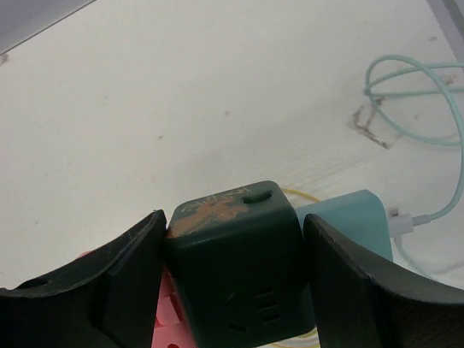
**Let's figure out how wide the dark green cube adapter near (233,248) is. Answer in m. Tell me briefly.**
That'd be about 0.053 m.

